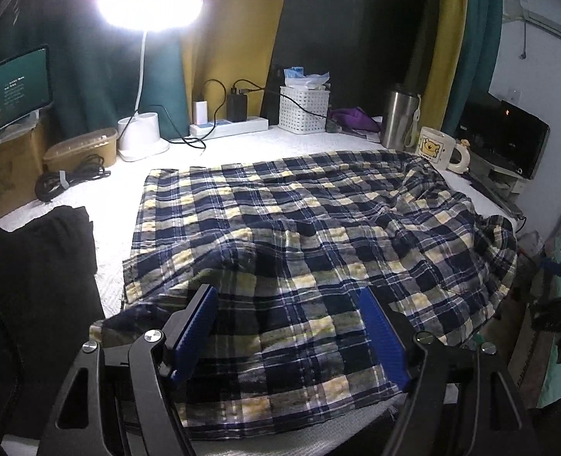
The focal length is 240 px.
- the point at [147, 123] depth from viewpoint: 40.1 cm
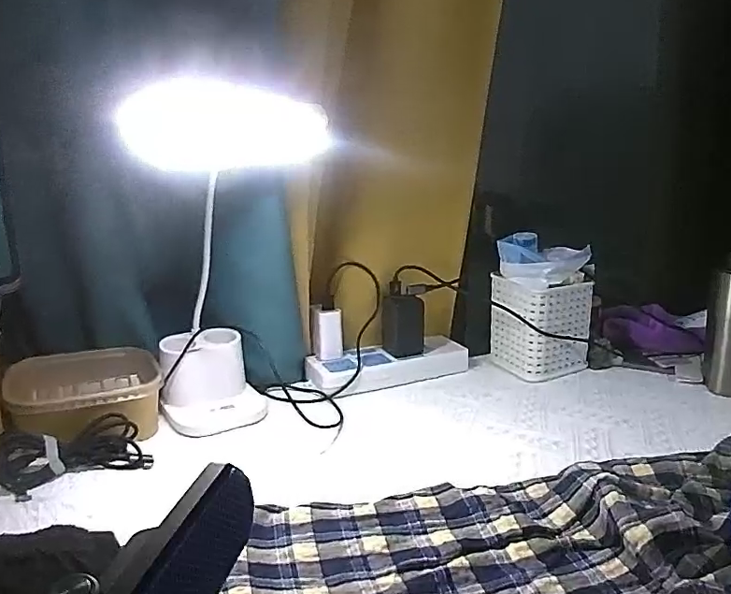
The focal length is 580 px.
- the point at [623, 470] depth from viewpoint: 43.0 cm
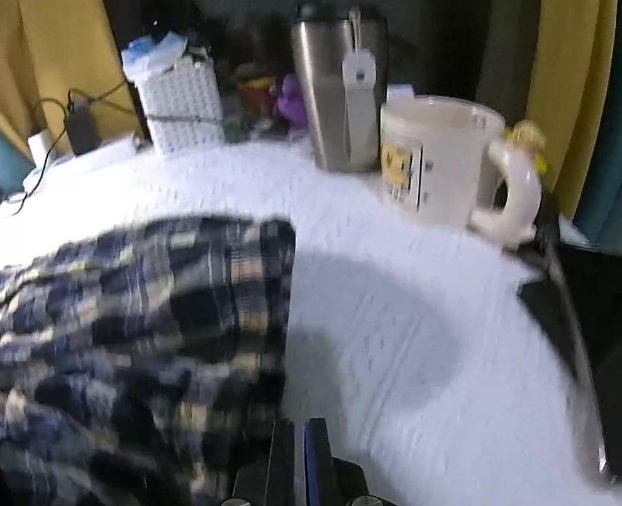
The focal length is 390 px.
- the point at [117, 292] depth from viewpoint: 19.5 cm
